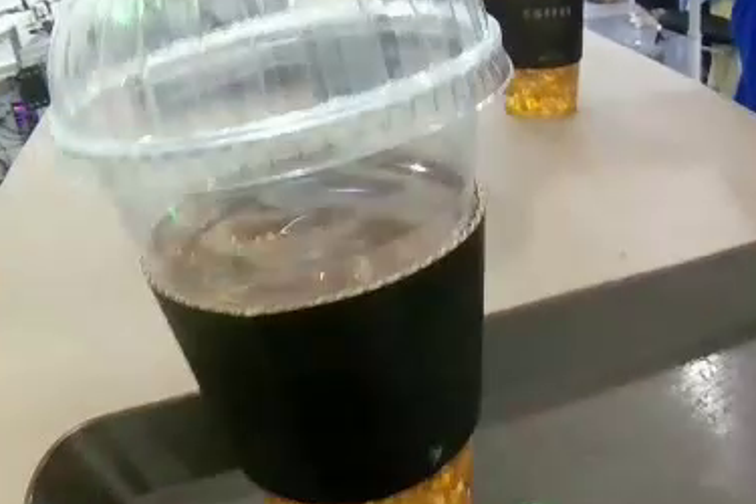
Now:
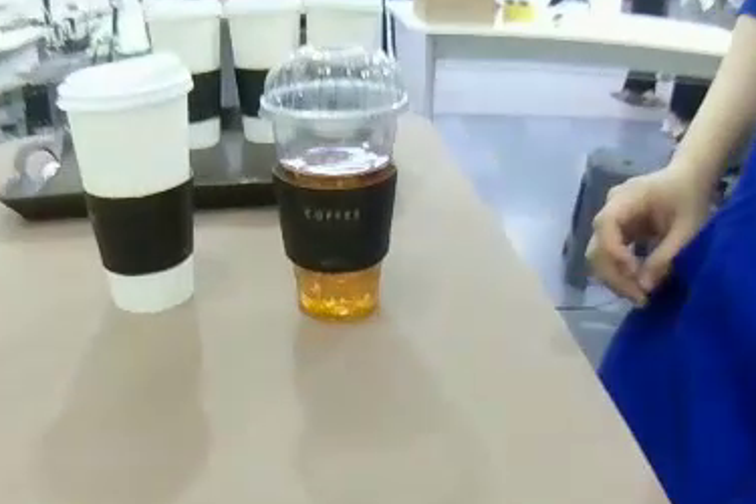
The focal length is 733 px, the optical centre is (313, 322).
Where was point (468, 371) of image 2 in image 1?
[685, 136]
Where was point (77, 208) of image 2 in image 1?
hidden
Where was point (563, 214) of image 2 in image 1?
hidden
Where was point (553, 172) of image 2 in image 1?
hidden
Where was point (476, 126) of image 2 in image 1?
hidden
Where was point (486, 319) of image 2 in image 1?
[669, 105]
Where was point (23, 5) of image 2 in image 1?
out of view
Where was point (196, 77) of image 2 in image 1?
out of view
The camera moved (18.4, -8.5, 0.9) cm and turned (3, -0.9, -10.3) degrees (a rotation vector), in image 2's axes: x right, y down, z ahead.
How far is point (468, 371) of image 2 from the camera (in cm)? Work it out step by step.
Match in image 1: (685, 136)
Lens distortion: too large to triangulate
Depth by eye ~ 43.9 cm
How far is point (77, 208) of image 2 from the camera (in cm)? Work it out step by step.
Match in image 1: hidden, so can't triangulate
Depth by eye ~ 66.4 cm
